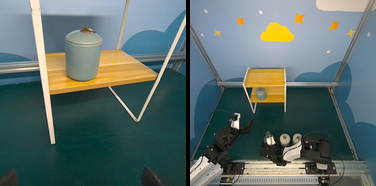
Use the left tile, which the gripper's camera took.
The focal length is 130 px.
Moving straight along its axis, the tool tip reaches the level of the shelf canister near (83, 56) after 178 mm.
